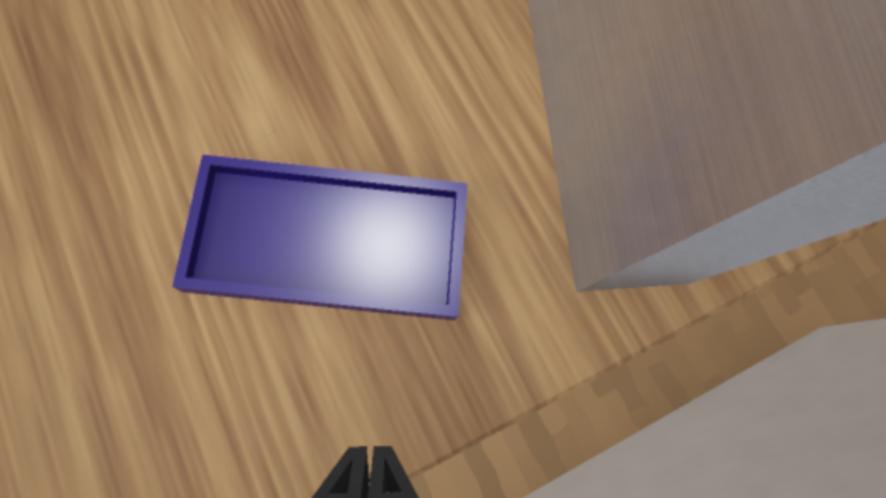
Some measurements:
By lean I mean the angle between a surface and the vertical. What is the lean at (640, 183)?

0°

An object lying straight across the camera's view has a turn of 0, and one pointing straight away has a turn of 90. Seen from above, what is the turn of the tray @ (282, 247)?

5°

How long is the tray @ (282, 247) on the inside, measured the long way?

9 centimeters

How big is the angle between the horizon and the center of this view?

75°

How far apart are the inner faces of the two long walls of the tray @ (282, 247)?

4 centimeters

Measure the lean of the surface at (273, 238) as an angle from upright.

90°

